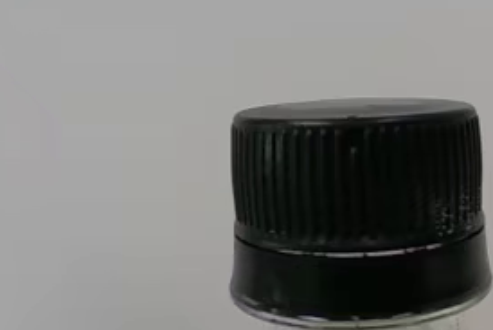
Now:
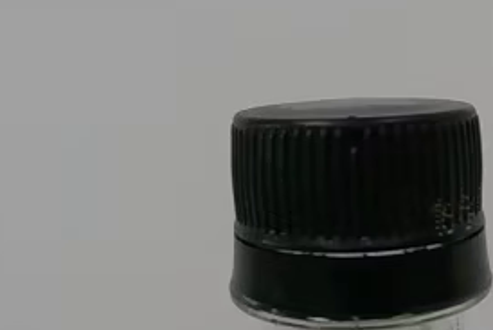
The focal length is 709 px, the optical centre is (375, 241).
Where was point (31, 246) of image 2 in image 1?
[150, 143]
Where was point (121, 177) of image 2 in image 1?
[199, 97]
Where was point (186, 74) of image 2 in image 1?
[231, 36]
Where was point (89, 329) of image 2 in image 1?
[188, 186]
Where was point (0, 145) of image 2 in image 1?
[126, 87]
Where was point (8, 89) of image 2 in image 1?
[127, 55]
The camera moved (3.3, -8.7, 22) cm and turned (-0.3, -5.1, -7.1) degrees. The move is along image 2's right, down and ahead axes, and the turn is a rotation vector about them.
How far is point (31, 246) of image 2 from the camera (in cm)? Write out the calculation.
Match in image 1: (150, 143)
Lens distortion: small
Corrected for the turn = (150, 143) rotated by (0.3, 5.1, 7.1) degrees = (231, 119)
Shift in x = 231 − 31 = 200 px
Pixels from centre = 231 − 375 = -144 px
Depth = (focal length × move right − pixels from centre × move ahead) / shift = (709 × 3.3 − (-144) × 22) / 200 = (2339.7 − (-3168)) / 200 = 5507.7 / 200 = 27.5 cm
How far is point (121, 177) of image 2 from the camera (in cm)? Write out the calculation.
Match in image 1: (199, 97)
Lens distortion: small
Corrected for the turn = (199, 97) rotated by (0.3, 5.1, 7.1) degrees = (283, 79)
Shift in x = 283 − 121 = 162 px
Pixels from centre = 283 − 375 = -92 px
Depth = (focal length × move right − pixels from centre × move ahead) / shift = (709 × 3.3 − (-92) × 22) / 162 = (2339.7 − (-2024)) / 162 = 4363.7 / 162 = 26.9 cm
